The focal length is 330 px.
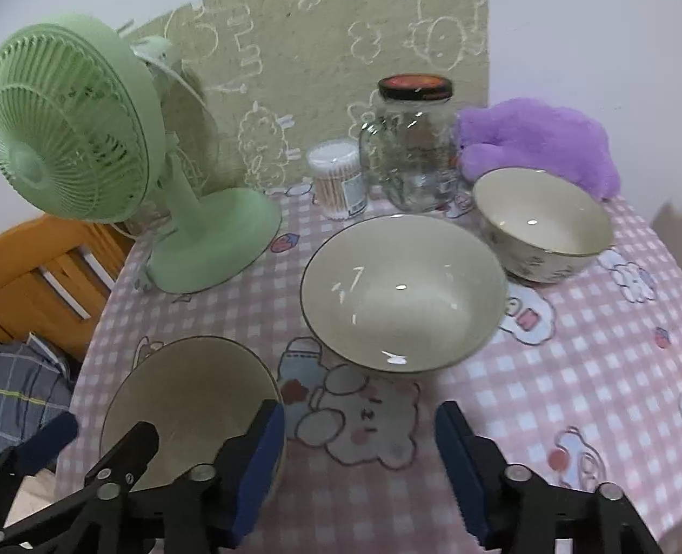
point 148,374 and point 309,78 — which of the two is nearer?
point 148,374

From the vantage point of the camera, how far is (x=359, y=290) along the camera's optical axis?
0.235 m

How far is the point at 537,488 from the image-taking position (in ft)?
0.187

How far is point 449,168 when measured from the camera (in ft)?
1.034

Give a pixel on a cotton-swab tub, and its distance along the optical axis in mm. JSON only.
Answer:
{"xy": [338, 180], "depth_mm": 327}

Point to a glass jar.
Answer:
(416,148)

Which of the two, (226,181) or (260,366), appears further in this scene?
(226,181)

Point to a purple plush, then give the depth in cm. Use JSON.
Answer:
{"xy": [540, 142], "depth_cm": 30.1}

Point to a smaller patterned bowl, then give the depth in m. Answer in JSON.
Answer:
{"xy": [543, 229], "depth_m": 0.268}

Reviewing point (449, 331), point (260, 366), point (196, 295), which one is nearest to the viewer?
point (260, 366)

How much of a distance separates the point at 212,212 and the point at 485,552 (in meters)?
0.426

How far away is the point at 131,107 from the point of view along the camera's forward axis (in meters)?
0.160

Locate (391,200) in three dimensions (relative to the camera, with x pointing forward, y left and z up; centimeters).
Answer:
(36.2, -5.5, 8.6)

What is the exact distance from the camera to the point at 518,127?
1.024ft

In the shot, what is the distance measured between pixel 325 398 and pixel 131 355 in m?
0.211

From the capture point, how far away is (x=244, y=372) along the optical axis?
0.573ft

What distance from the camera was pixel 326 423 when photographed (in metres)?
0.210

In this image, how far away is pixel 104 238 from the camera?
429mm

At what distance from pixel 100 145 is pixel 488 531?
10.57 inches

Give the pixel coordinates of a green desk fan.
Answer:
(92, 159)

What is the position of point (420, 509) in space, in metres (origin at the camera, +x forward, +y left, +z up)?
(0.160, -0.047, -0.138)

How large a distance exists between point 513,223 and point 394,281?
13.1cm
